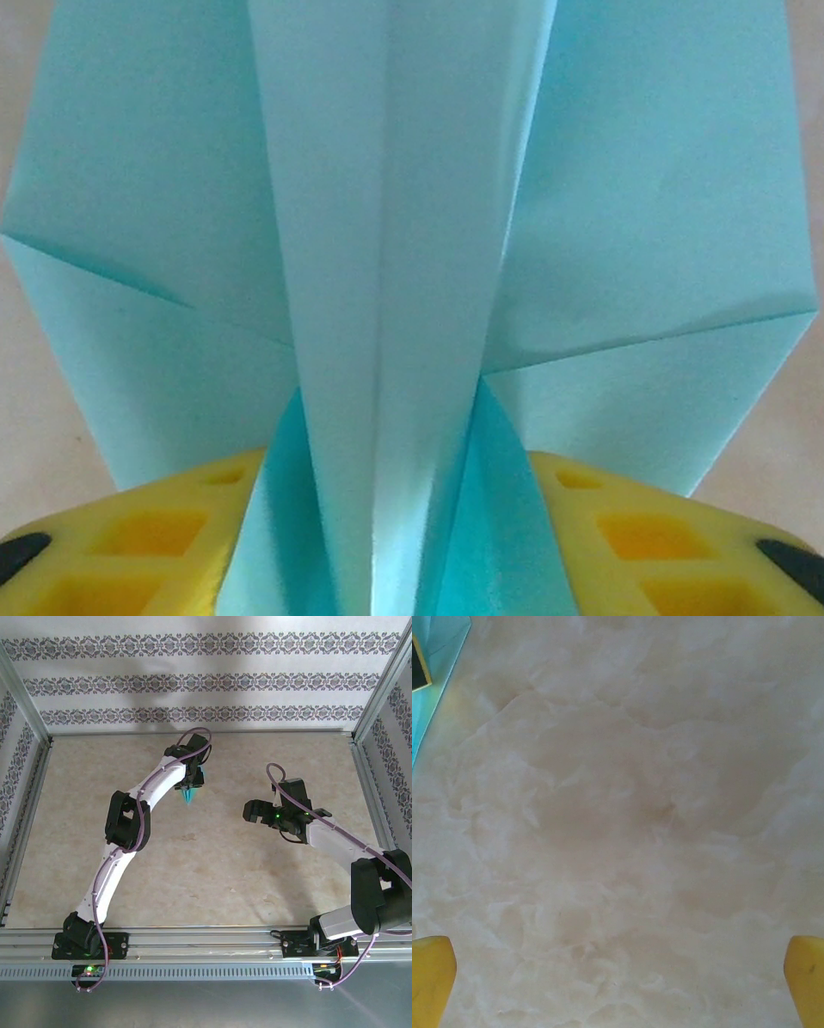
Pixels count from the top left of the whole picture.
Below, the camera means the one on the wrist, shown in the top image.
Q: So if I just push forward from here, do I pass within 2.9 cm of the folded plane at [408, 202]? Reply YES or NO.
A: NO.
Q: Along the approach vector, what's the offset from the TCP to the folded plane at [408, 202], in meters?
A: 0.007 m or so.
